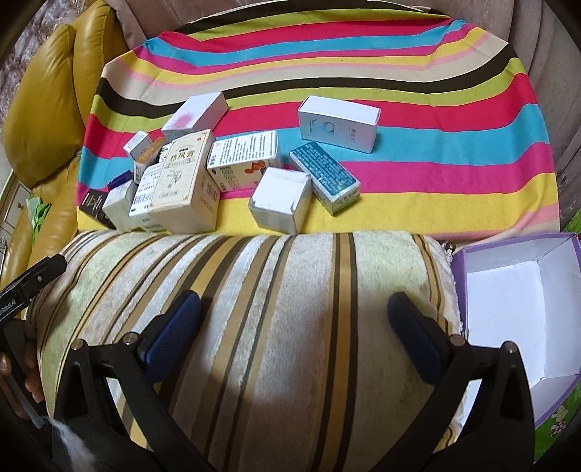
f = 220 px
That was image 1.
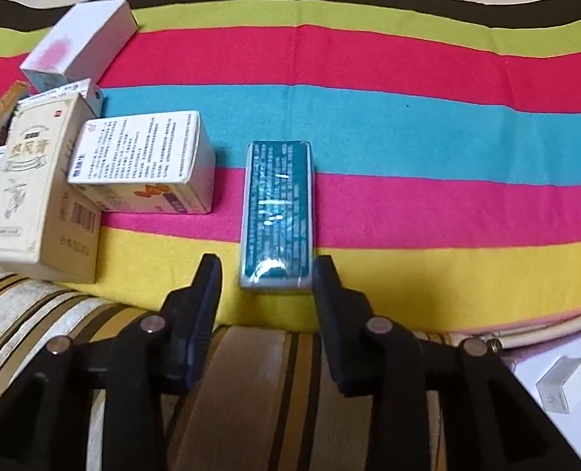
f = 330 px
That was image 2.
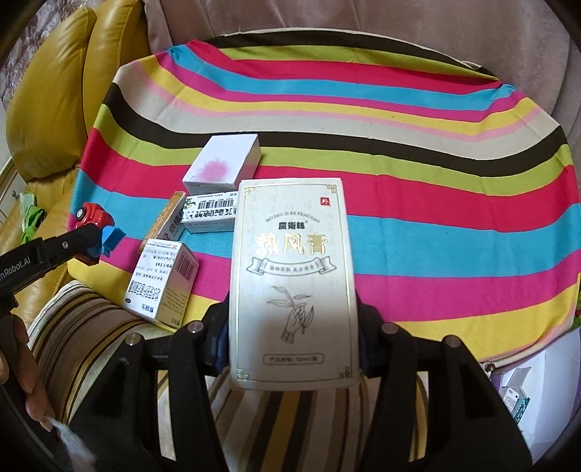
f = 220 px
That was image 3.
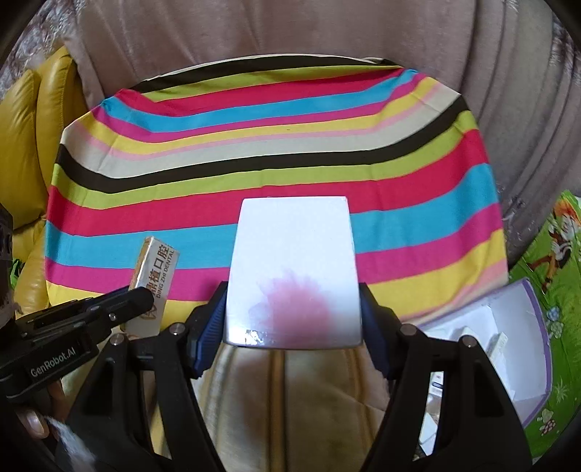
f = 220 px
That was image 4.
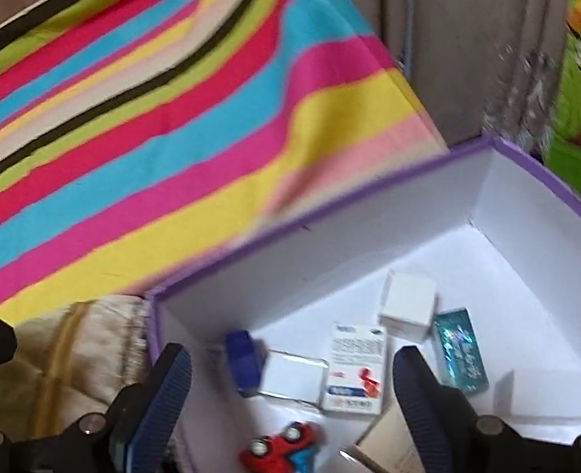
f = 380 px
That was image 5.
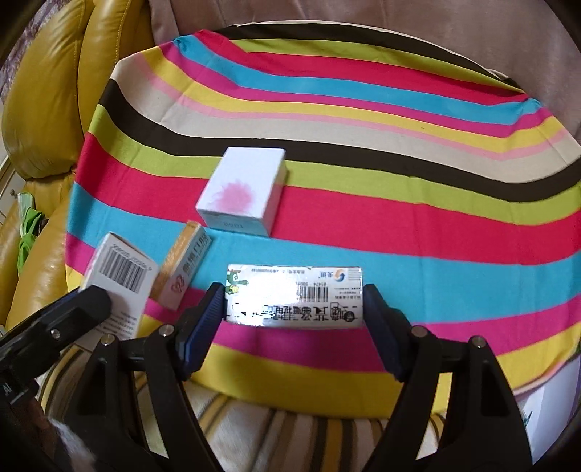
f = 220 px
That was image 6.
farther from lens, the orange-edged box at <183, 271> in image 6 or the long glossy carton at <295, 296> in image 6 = orange-edged box
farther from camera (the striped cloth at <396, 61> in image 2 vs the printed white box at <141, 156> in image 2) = striped cloth
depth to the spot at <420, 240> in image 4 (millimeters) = 266
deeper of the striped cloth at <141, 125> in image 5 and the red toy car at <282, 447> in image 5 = striped cloth
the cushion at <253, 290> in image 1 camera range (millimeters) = 115
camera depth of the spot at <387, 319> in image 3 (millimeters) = 161
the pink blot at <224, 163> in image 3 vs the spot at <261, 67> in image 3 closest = pink blot at <224, 163> in image 3
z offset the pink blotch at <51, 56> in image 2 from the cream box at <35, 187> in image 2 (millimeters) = 51
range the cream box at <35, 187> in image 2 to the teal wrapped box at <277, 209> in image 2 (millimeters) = 116
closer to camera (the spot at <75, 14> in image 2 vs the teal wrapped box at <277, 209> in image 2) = teal wrapped box at <277, 209> in image 2
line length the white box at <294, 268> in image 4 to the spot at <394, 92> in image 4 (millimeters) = 541
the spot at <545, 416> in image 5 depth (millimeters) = 201
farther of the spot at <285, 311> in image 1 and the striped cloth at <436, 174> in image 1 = striped cloth at <436, 174> in image 1
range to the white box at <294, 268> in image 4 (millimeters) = 104
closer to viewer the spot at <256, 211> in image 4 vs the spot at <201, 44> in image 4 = spot at <256, 211> in image 4
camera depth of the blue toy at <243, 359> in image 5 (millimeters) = 276
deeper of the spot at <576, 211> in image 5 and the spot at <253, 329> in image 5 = spot at <253, 329> in image 5
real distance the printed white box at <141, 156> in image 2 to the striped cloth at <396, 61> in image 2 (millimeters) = 187
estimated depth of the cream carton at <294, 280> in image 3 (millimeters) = 86
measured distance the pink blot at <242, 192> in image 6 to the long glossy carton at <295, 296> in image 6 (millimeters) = 120
